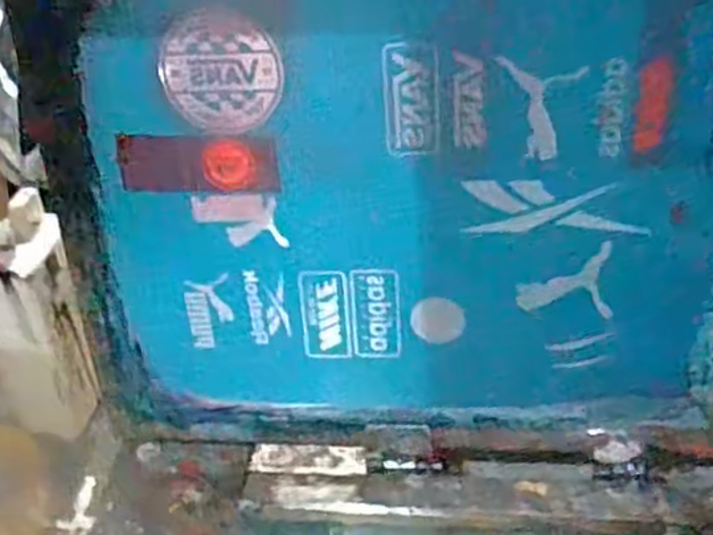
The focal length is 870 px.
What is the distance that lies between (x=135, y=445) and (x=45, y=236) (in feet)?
0.688

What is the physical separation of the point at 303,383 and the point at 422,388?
0.331 ft

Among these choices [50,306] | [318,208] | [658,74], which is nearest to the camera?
[658,74]

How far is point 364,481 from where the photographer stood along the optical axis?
75.0cm

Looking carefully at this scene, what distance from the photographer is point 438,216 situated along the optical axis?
0.652 meters

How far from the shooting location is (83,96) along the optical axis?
63.4cm

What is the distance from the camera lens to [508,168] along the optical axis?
0.628m

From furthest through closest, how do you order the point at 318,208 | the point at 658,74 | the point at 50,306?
the point at 50,306
the point at 318,208
the point at 658,74

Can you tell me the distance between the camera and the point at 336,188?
65.5cm

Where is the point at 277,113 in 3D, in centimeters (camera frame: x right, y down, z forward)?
(-5.6, -11.0, 63.3)

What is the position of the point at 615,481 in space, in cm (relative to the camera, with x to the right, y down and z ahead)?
(22.1, 18.2, 72.9)

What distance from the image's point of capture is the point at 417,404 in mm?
733

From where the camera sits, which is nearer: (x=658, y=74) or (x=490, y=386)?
(x=658, y=74)

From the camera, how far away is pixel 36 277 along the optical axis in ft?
2.378

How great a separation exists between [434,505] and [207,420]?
8.35 inches

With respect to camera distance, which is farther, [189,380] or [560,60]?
[189,380]

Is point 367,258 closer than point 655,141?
No

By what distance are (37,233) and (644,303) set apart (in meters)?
0.498

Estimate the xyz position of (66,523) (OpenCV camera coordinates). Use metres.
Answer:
(-0.241, 0.215, 0.735)

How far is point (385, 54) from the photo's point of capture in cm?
60.6

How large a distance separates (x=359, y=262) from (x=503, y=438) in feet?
0.665

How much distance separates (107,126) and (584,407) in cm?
43.7

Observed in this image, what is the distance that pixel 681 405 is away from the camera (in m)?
0.701
